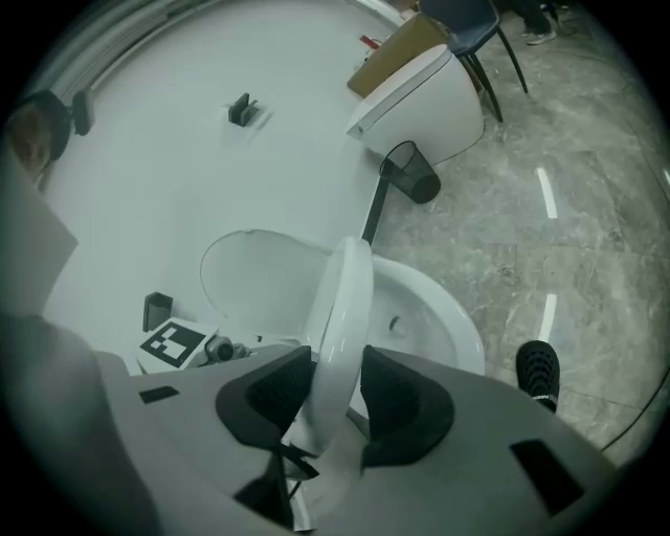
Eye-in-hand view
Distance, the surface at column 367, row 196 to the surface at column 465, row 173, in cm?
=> 60.5cm.
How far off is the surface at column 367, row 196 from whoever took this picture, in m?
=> 1.021m.
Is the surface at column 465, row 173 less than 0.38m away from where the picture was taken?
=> No.
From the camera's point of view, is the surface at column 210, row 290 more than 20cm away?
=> Yes.
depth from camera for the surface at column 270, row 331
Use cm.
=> 50.0cm.
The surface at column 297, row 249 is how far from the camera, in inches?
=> 20.3in.
